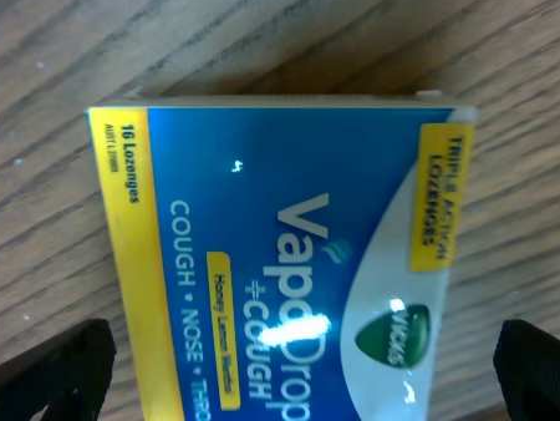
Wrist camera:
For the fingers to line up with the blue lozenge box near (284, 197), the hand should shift 0.003 m left.
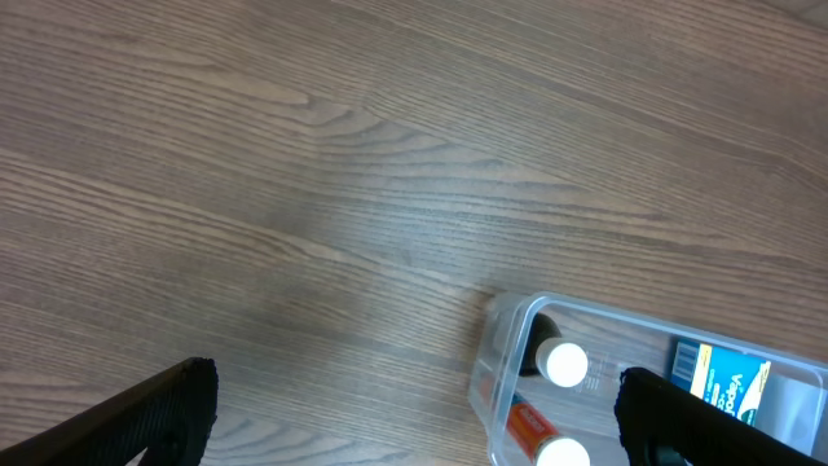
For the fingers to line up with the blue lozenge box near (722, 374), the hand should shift 0.288 m right.
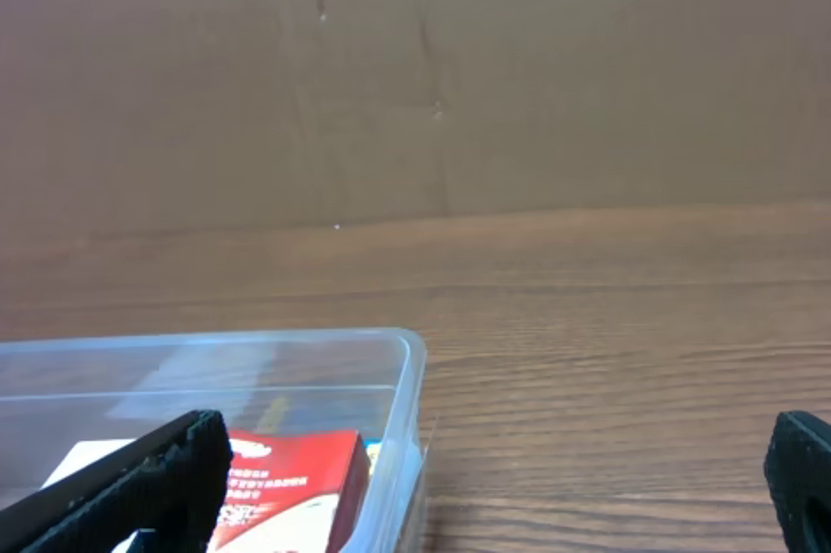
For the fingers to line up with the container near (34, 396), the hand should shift 0.251 m left.
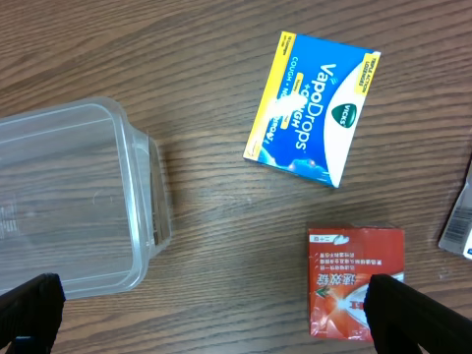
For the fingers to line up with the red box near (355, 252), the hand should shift 0.113 m right.
